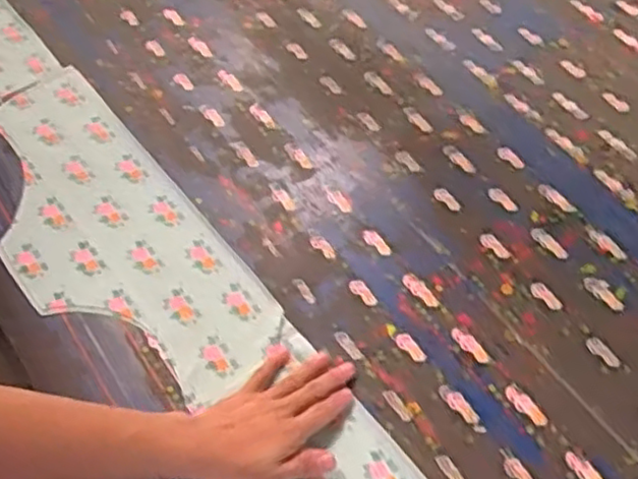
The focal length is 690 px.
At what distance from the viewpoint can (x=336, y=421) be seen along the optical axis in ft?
2.100

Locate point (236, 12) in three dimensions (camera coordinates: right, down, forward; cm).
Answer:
(-11.5, -31.6, 95.8)

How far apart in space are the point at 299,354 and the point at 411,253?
16.8 centimetres

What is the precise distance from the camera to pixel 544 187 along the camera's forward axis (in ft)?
2.636

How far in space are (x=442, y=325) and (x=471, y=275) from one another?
0.229 feet

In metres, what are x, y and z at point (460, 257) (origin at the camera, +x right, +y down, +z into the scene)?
(0.152, 0.020, 0.751)

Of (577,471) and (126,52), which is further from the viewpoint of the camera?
(126,52)

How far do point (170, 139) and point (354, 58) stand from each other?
10.60 inches

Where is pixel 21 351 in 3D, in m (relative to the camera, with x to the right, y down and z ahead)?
(-0.300, 0.113, 0.689)

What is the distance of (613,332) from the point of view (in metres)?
0.709

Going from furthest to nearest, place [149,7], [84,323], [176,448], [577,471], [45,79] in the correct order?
[149,7] → [45,79] → [84,323] → [577,471] → [176,448]

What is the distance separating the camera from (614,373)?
26.93 inches

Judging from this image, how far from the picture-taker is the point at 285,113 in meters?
0.860

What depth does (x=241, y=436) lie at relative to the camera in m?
0.588

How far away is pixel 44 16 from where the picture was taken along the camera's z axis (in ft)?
3.145

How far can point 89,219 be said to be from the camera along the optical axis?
0.769 m

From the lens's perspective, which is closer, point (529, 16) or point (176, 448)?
point (176, 448)

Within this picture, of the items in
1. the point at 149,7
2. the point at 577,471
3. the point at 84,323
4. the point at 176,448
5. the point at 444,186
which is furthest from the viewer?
the point at 149,7

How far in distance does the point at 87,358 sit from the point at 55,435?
193 mm

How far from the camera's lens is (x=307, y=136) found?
0.844 meters

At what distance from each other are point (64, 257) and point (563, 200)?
56.0 cm

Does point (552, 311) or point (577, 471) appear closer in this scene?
point (577, 471)

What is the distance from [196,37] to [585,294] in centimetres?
59.0
